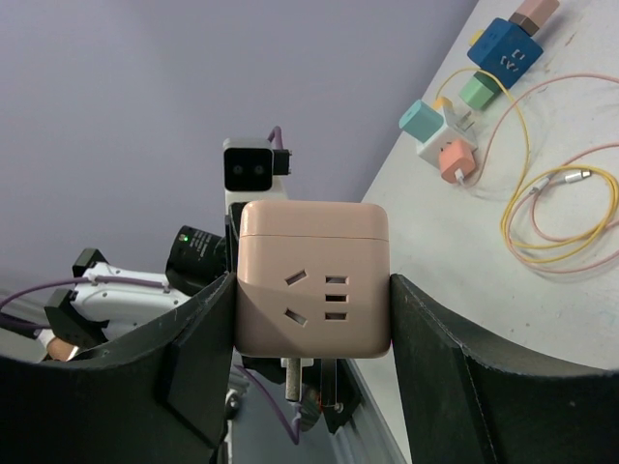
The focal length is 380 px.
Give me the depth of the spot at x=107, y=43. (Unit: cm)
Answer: 64.6 cm
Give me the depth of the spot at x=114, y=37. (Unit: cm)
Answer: 64.5 cm
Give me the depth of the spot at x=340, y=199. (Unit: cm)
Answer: 80.8 cm
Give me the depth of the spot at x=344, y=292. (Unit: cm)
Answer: 12.7 cm
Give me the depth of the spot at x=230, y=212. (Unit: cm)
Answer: 31.0 cm
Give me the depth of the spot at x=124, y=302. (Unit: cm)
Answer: 44.8 cm
